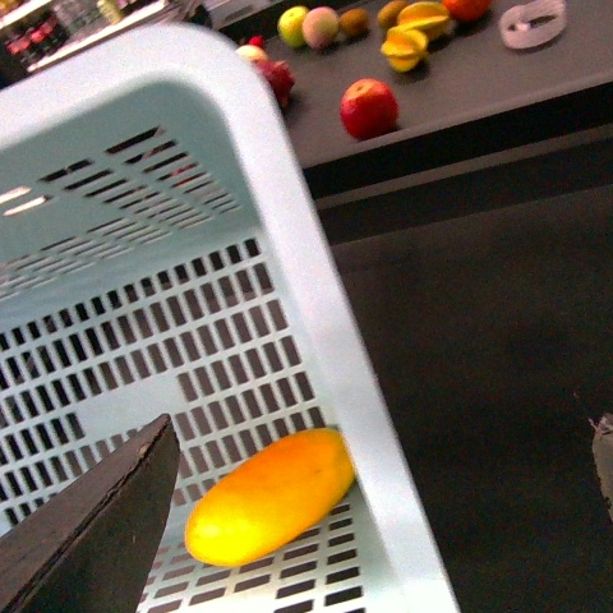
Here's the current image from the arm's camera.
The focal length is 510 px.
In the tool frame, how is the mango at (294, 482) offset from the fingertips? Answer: Left: 31 mm / down: 176 mm / forward: 142 mm
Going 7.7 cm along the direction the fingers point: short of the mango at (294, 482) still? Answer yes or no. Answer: Yes
